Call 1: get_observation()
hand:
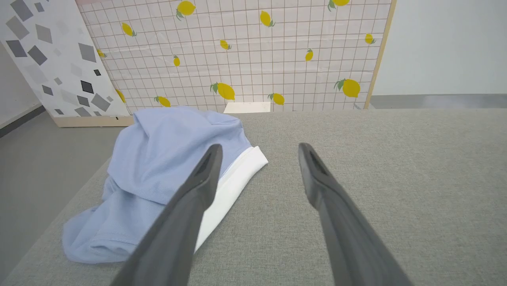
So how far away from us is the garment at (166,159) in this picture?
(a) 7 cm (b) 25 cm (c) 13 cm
b

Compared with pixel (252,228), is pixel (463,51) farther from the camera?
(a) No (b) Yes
b

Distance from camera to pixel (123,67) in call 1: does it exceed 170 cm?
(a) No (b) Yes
a

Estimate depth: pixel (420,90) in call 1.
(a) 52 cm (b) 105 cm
b

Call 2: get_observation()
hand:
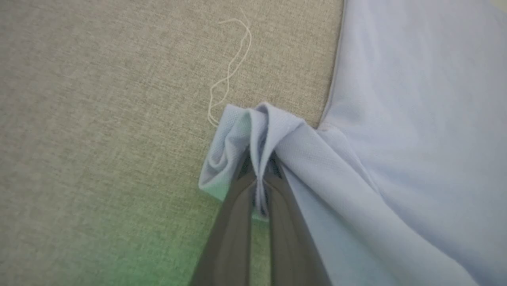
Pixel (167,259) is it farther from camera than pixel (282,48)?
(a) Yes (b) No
b

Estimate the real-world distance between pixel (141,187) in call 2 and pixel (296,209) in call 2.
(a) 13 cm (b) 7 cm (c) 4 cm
b

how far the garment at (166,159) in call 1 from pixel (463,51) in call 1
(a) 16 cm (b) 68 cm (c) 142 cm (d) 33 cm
c

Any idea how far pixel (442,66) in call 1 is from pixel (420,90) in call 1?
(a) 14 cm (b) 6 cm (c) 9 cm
a

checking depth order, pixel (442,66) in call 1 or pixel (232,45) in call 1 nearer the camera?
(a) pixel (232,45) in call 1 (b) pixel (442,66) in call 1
a

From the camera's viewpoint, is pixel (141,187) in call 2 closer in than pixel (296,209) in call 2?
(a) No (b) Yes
a

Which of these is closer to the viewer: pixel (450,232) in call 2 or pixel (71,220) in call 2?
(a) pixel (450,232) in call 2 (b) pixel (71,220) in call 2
b

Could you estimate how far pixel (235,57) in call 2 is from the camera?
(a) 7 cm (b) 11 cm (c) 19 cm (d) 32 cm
b

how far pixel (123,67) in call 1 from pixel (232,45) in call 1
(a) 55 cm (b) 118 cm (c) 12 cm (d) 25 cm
a

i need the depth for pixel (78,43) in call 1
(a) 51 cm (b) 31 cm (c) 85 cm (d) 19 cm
c

